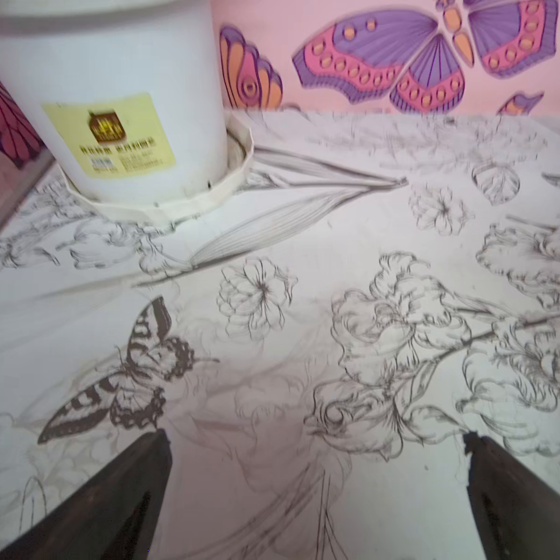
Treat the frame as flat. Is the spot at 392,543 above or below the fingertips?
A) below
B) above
A) below
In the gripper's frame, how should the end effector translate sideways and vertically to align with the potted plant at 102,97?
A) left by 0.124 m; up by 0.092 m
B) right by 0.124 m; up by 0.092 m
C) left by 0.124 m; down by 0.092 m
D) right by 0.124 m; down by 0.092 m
A) left by 0.124 m; up by 0.092 m
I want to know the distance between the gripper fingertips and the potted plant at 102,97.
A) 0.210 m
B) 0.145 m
A) 0.210 m
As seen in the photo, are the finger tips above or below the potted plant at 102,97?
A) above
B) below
B) below
